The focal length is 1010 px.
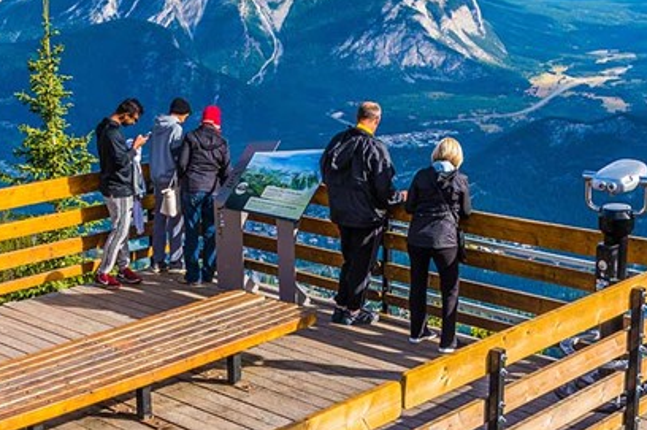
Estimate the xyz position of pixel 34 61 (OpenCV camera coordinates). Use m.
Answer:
(-9.50, -5.04, 32.48)

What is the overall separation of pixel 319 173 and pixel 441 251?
5.30ft

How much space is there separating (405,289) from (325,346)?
177cm

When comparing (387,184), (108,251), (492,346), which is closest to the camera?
(492,346)

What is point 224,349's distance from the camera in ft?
26.3

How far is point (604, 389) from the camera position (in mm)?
7882

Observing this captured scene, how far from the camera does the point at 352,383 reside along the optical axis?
8829 millimetres

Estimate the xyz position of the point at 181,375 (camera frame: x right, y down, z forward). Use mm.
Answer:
(-1265, 1422, 8872)

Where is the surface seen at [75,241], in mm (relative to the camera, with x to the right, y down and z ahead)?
(-2900, 315, 11581)

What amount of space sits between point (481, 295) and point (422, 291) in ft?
3.54

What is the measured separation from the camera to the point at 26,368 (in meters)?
7.50

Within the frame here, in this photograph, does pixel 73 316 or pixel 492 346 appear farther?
pixel 73 316

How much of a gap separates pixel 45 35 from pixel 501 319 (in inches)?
1011

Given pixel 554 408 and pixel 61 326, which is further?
pixel 61 326

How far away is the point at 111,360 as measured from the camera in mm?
7717

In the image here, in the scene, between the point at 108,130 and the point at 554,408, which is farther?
the point at 108,130

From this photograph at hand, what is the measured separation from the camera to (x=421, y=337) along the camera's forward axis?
32.7 feet

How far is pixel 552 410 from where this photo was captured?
719cm

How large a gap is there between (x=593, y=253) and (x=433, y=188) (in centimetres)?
170

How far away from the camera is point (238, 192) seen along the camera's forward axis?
430 inches

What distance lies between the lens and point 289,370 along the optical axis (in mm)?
9103

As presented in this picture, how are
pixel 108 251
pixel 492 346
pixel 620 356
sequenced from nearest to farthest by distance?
pixel 492 346
pixel 620 356
pixel 108 251

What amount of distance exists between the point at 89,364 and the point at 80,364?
0.24ft
